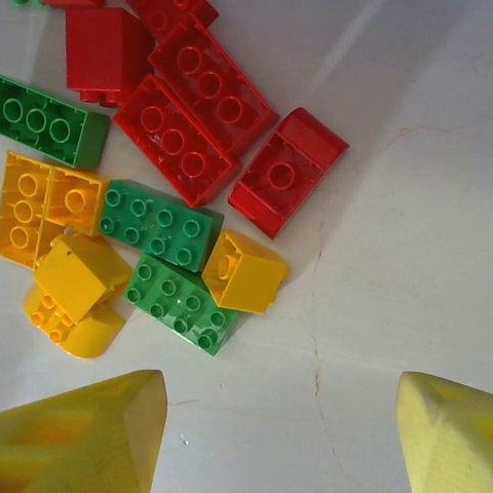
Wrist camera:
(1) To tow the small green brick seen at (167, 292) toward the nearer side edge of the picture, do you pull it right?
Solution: no
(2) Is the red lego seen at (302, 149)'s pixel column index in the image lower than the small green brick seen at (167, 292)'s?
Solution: no
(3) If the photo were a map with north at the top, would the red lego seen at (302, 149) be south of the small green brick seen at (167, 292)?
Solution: no
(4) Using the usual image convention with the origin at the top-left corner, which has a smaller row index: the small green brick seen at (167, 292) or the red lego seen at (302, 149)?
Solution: the red lego
